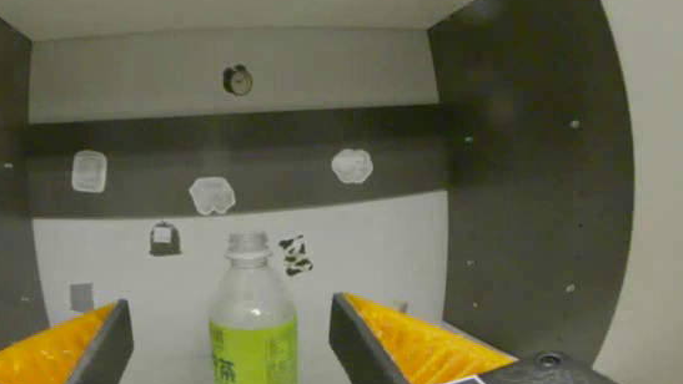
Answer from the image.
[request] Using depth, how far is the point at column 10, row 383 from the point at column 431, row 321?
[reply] 47.9 centimetres
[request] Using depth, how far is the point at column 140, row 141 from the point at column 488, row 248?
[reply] 37.8 centimetres
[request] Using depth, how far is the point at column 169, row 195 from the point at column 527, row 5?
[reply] 39.2 centimetres
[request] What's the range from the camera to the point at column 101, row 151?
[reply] 33.0 centimetres
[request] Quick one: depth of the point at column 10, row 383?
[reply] 6.9 centimetres
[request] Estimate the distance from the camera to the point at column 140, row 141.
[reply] 34.4 centimetres
